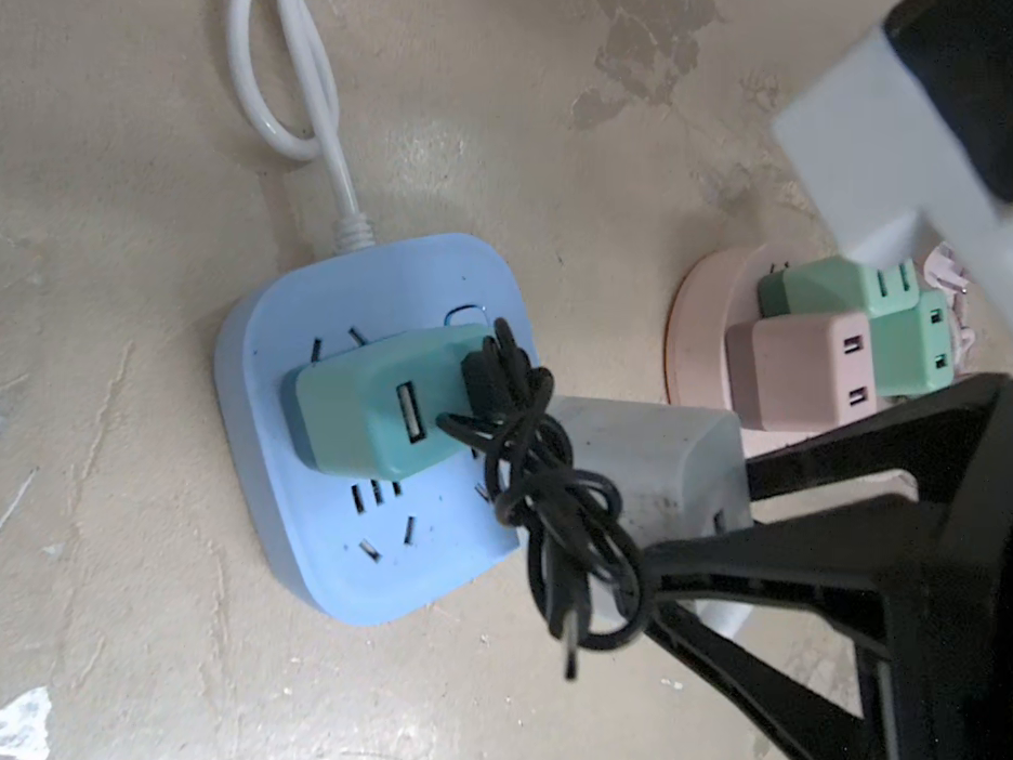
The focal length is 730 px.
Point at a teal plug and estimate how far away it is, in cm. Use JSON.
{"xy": [368, 397], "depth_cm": 17.2}
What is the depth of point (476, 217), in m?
0.254
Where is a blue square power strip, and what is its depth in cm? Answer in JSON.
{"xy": [375, 547], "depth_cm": 21.1}
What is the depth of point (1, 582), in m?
0.180
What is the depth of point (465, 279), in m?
0.231
